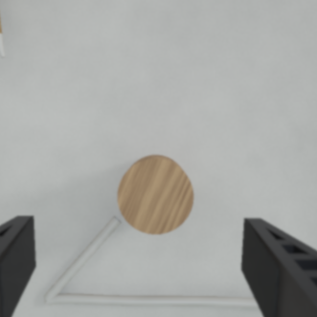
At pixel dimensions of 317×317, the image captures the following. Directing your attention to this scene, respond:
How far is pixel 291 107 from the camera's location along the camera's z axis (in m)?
0.224

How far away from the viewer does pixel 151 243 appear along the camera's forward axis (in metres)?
0.227

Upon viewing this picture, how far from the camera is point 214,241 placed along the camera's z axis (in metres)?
0.227

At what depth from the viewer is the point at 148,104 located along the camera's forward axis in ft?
0.735

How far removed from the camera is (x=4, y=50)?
0.730 ft

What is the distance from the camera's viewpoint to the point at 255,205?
22.6 cm

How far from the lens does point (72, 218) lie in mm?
226
